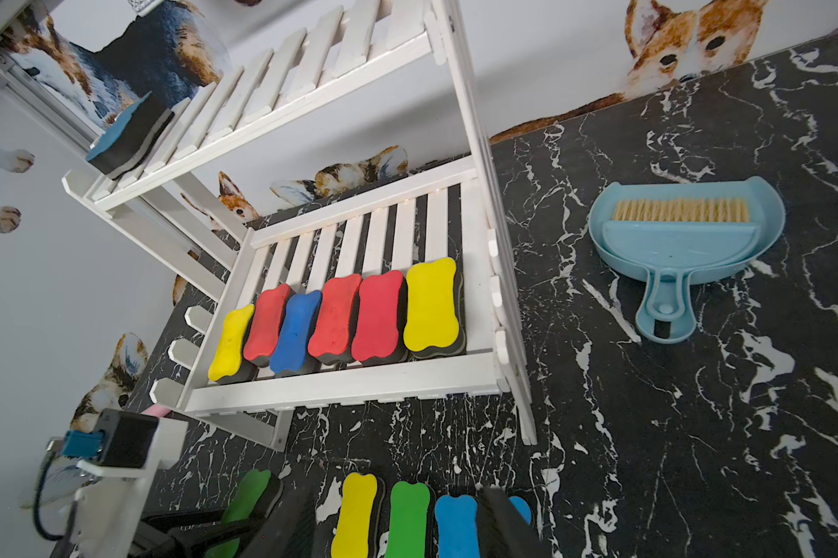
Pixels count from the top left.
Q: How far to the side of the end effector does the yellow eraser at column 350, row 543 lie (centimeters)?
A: 4.2 centimeters left
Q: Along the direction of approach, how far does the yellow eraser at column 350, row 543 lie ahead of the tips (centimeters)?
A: Around 12.9 centimeters
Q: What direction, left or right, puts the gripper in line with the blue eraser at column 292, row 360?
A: Left
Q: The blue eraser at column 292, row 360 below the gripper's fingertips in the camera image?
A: No
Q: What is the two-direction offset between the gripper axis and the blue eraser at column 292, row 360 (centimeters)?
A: 8.3 centimeters left; 6.8 centimeters down
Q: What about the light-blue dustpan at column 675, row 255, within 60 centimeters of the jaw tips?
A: Yes
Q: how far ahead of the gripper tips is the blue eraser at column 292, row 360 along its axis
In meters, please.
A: Around 0.162 meters
